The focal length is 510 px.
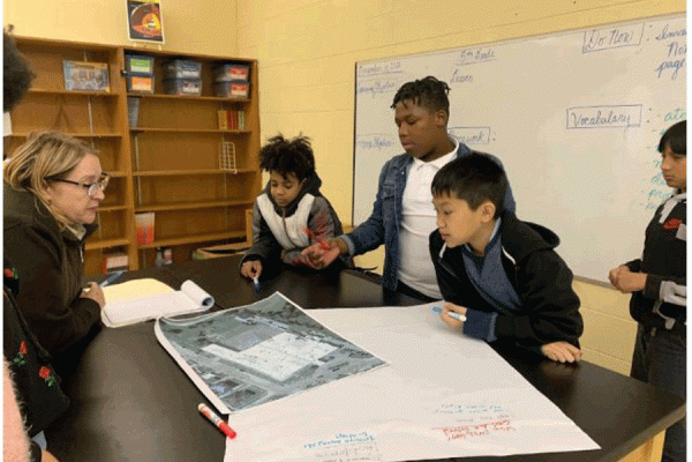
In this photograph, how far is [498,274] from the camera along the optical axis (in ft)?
4.20

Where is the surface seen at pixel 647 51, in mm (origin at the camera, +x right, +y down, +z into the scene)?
(1316, -783, 2211)

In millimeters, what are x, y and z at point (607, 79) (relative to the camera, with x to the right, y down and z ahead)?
(1211, -703, 2348)

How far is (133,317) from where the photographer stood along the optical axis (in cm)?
142

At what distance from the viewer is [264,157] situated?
2059 mm

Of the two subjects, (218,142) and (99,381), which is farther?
(218,142)

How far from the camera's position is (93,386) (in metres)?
1.02

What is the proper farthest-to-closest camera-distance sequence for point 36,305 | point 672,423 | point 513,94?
point 513,94 → point 36,305 → point 672,423

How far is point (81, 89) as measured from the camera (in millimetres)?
3953

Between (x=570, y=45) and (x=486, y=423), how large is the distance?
2.21 meters

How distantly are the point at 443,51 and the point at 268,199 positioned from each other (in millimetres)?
1627

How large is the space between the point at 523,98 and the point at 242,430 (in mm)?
2381

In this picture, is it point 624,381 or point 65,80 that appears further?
point 65,80

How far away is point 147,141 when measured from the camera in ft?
14.7

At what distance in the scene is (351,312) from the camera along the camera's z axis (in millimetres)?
1440

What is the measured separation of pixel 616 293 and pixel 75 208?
7.56ft

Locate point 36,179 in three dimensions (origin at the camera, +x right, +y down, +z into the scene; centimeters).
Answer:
(-83, -14, 136)

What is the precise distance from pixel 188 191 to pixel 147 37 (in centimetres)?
137

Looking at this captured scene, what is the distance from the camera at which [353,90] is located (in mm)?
3730

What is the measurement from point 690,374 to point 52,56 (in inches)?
179

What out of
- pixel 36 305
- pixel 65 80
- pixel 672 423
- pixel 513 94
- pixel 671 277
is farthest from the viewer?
pixel 65 80

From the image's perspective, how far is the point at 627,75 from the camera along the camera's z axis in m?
2.28

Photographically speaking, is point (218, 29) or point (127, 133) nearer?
point (127, 133)
